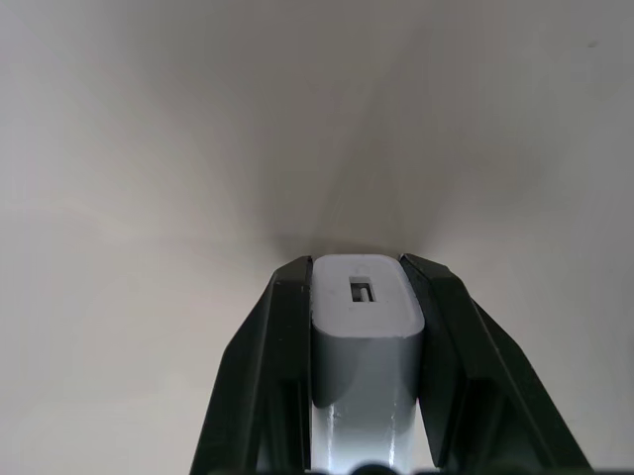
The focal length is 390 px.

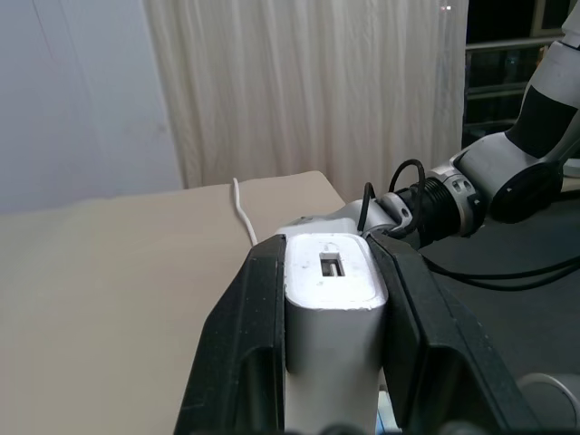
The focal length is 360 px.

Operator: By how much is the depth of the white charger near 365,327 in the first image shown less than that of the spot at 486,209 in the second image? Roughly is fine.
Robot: 24 centimetres
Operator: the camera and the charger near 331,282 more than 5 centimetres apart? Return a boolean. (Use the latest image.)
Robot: True
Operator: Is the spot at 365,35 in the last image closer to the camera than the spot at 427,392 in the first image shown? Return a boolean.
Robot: False
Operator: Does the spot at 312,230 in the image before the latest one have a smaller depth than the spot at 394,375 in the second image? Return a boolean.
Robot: False
